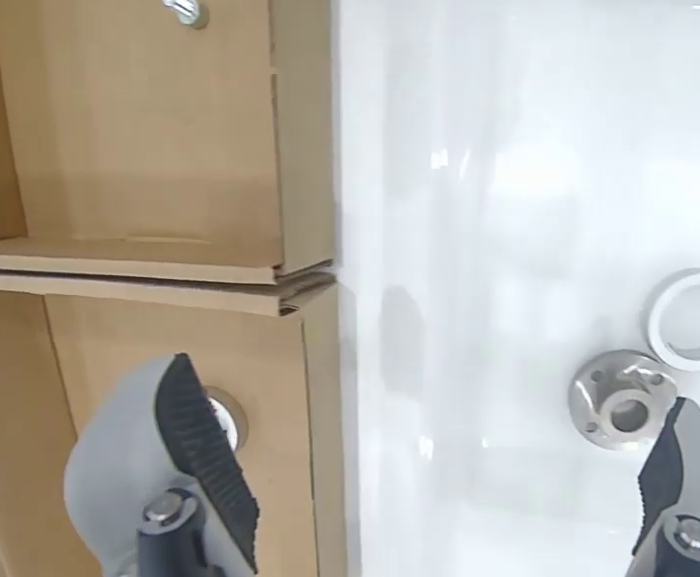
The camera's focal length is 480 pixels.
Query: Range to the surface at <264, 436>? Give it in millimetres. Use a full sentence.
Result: From the viewpoint of this photo, the surface at <264, 436> is 304 millimetres away.
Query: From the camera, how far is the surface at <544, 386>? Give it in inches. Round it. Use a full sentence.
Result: In this image, the depth of the surface at <544, 386> is roughly 10 inches.
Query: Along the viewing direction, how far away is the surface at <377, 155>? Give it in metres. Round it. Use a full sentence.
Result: From where the picture was taken, the surface at <377, 155> is about 0.26 metres away.
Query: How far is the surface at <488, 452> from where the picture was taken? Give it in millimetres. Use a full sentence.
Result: The distance between the lens and the surface at <488, 452> is 261 millimetres.
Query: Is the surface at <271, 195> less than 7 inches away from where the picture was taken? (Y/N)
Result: N
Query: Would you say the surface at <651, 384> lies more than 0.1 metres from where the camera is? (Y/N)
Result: Y
